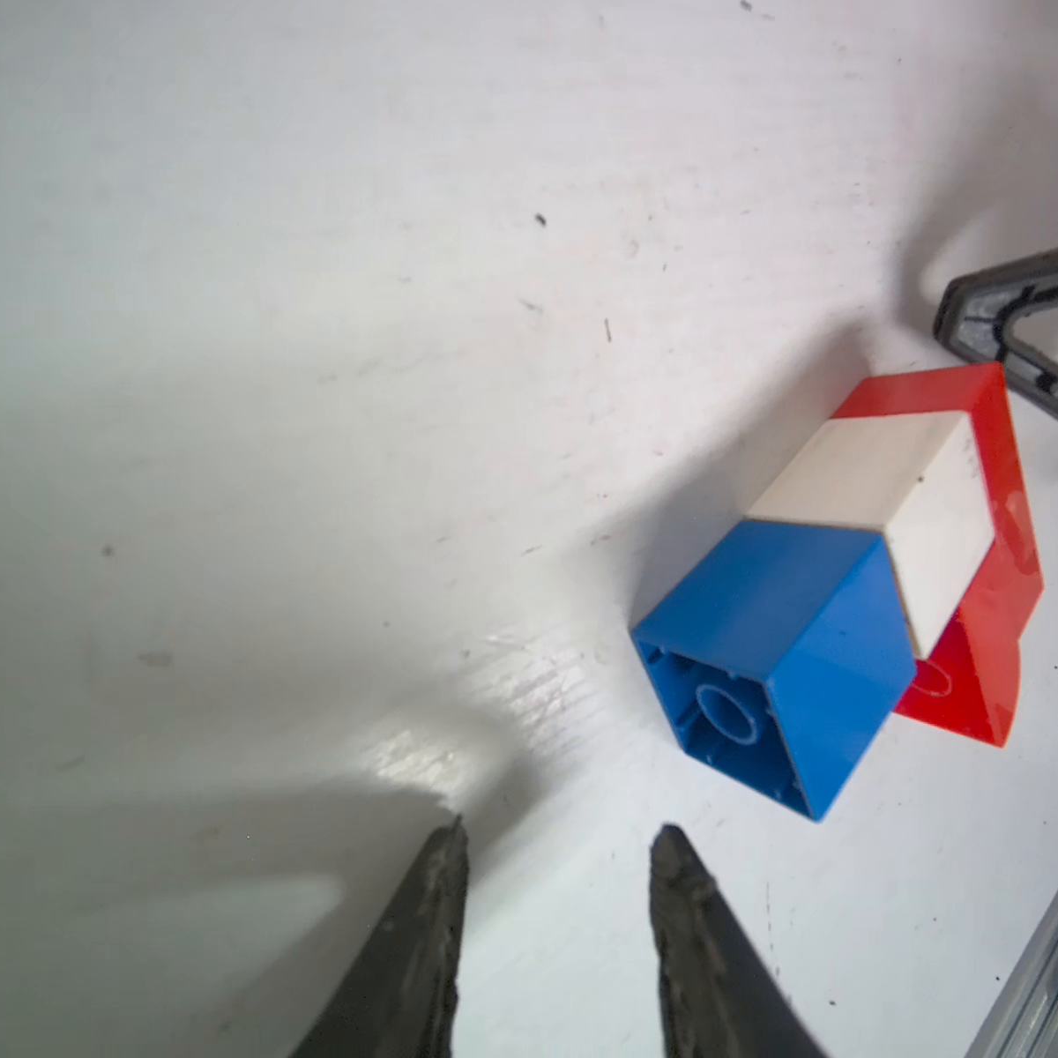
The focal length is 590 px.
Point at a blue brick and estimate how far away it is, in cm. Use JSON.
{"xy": [773, 644], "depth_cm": 9.6}
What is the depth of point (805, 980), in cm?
16.3
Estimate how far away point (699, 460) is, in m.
0.120
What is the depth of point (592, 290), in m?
0.101
